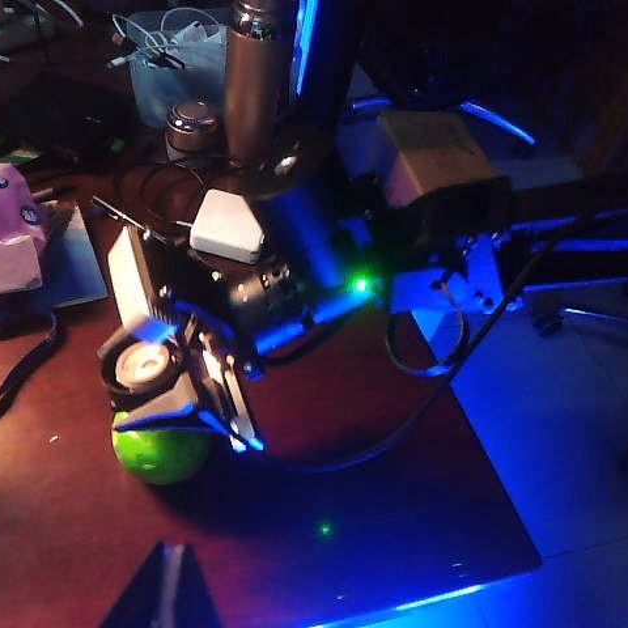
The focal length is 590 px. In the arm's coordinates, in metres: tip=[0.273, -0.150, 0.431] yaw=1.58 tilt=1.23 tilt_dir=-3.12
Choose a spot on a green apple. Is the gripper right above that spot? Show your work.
Green apple: pixel (162, 445)
Spot straight below the gripper: below the image
Error right in the image ≈ -0.045 m
Error up in the image ≈ 0.192 m
Image right, in the arm's axes = (cos(yaw), sin(yaw)) = (cos(1.58), sin(1.58)) = (-0.009, 1.000)
Image up, in the arm's axes = (-sin(yaw), cos(yaw)) = (-1.000, -0.009)
Move = error right × image right + error up × image up = -0.045 × (-0.009, 1.000) + 0.192 × (-1.000, -0.009) = (-0.192, -0.047) m
New position = tip + move = (0.273, -0.150) + (-0.192, -0.047) = (0.081, -0.197) m
Length of the move = √((-0.192)² + (-0.047)²) = 0.198 m
Lined up (within 0.02 m)? 0.198 ≥ 0.02, so no
